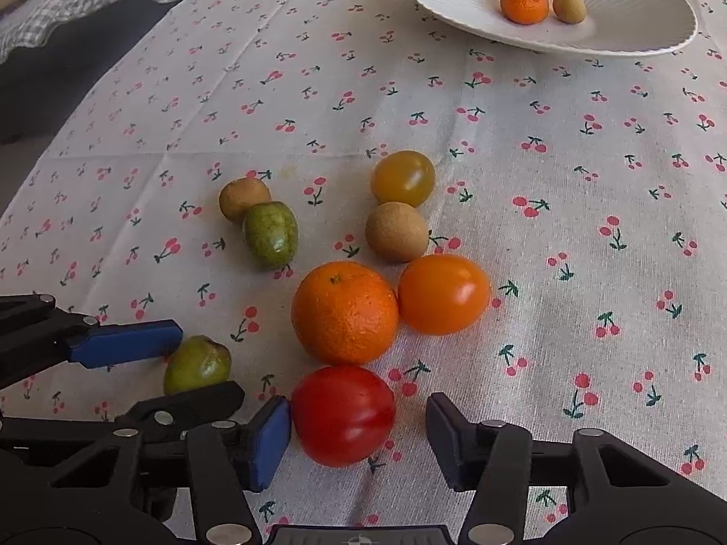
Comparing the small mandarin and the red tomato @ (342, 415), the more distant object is the small mandarin.
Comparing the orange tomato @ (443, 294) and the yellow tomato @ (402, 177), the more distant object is the yellow tomato.
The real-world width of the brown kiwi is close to 2.8 cm.
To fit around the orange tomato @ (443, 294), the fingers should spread 3.7 cm.
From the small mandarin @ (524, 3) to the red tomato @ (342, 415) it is 29.6 cm.
